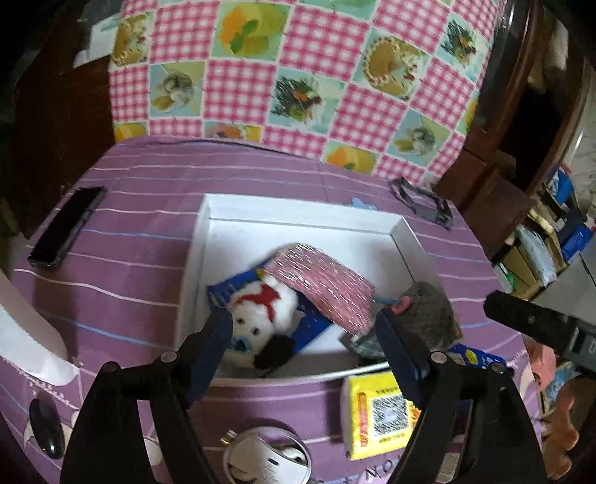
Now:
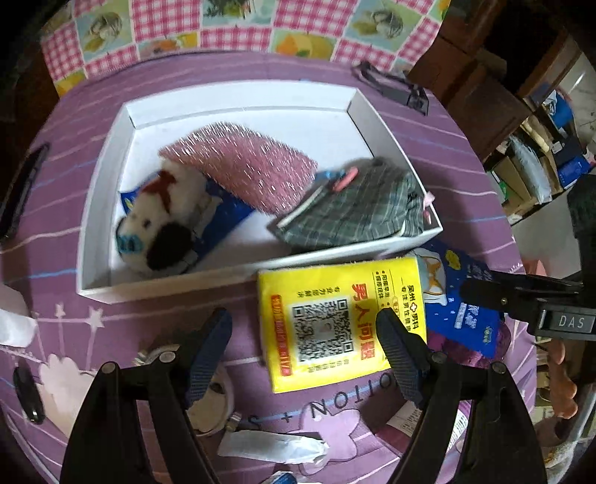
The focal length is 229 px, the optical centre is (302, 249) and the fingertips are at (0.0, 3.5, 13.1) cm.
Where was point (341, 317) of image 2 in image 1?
[401, 405]
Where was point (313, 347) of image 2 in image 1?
[383, 426]
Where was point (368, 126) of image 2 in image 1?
[409, 250]
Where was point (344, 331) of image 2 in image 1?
[402, 415]
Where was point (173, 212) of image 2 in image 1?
[277, 324]
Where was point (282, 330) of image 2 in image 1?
[364, 415]
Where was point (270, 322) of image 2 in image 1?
[356, 410]
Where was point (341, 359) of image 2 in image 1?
[399, 433]
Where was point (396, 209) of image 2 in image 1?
[438, 331]
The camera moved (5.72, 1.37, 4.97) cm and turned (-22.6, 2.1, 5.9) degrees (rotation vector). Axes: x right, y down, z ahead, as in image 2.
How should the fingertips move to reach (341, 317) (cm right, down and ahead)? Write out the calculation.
In image 1: (401, 405)
Lens distortion: too large to triangulate
Depth ≈ 11.7 cm
Right of the camera ≈ 2.1 cm
Down from the camera ≈ 3.6 cm
Offset = (right, down, depth) − fingertips = (2.1, 3.6, 11.7) − (0.0, 3.5, 13.1) = (2.1, 0.1, -1.4) cm
Between the fingers? maybe
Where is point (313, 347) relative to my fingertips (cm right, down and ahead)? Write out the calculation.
In image 1: (383, 426)
Lens distortion: too large to triangulate
Depth ≈ 11.2 cm
Right of the camera ≈ 0.6 cm
Down from the camera ≈ 5.1 cm
Offset = (right, down, depth) − fingertips = (0.6, 5.1, 11.2) − (0.0, 3.5, 13.1) = (0.6, 1.6, -1.9) cm
Between the fingers? maybe
